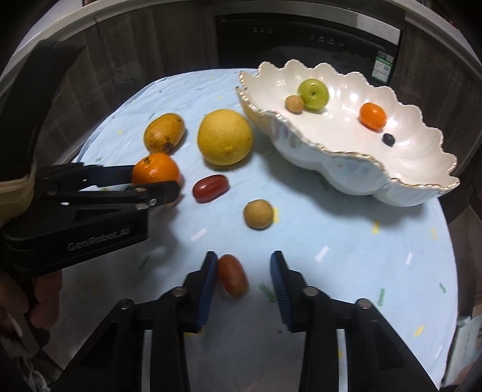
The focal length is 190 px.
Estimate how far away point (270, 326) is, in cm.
10.3
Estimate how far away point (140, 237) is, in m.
0.088
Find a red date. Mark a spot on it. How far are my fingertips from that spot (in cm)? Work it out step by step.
Where the fingertips would meet: pixel (245, 258), depth ≈ 12.9 cm
Red date: pixel (233, 275), depth ≈ 11.0 cm
Ahead = object depth - fingertip depth = 11.0 - 12.9 = -1.9 cm
Right of the fingertips ≈ -0.8 cm
Down from the fingertips ≈ 0.6 cm
Distance = sqrt(ahead^2 + right^2 + down^2) = sqrt((-1.9)^2 + (-0.8)^2 + 0.6^2) = 2.1 cm
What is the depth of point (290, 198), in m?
0.159
